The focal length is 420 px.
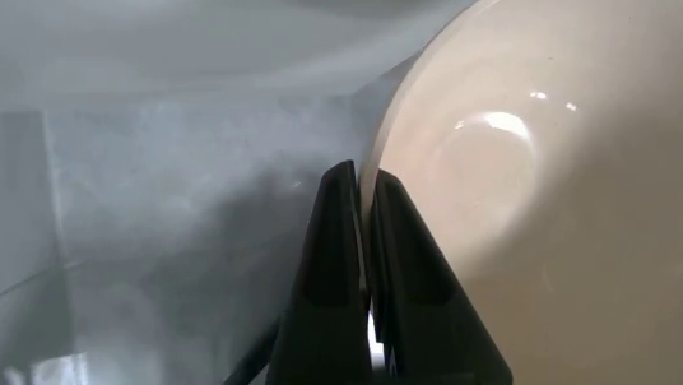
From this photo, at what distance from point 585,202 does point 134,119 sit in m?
0.597

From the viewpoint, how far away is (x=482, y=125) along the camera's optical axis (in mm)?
184

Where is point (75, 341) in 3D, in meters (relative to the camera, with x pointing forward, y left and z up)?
(0.624, 0.414, -0.231)

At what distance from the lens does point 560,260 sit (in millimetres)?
192

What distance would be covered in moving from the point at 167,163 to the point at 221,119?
0.347 ft

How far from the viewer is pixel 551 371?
0.162 metres

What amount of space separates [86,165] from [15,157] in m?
0.094

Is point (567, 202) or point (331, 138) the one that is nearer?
point (567, 202)

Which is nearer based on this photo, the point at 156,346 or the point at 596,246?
the point at 596,246

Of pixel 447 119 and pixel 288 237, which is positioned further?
pixel 288 237

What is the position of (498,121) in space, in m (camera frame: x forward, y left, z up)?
(0.185, -0.069, 0.031)

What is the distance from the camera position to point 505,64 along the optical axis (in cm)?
16.7

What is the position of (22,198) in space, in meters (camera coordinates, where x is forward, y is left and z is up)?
(0.516, 0.410, -0.007)

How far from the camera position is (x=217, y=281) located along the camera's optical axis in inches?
26.31

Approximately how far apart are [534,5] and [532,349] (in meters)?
0.132

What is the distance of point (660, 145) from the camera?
17.6 cm

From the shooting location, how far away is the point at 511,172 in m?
0.192

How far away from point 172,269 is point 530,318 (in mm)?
591

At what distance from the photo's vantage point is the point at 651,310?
0.171m

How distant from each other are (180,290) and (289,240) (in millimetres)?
193

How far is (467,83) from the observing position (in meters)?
0.168
